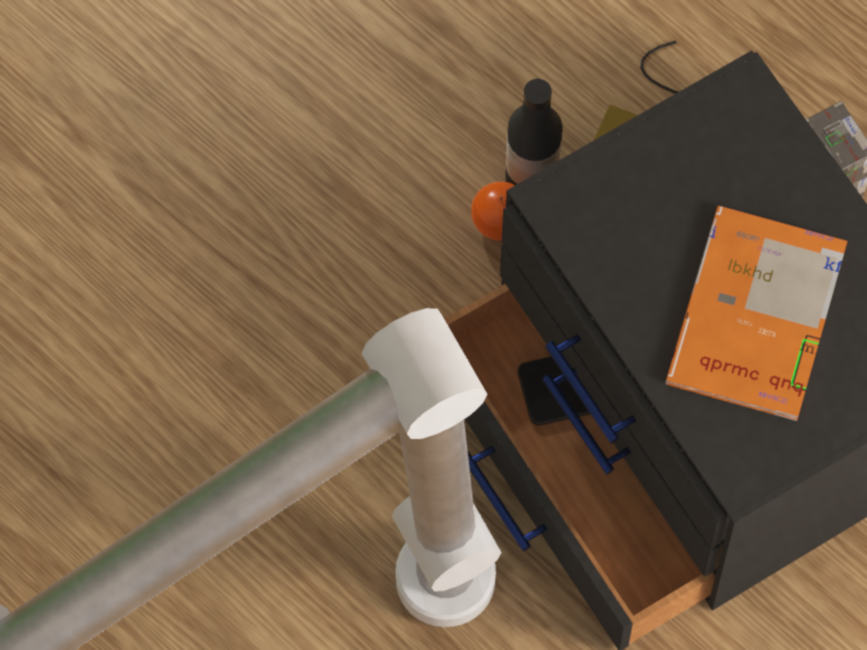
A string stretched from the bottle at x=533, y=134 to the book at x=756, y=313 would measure 38 cm.
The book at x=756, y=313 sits 372 cm from the camera.
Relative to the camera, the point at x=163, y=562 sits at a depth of 334 cm.
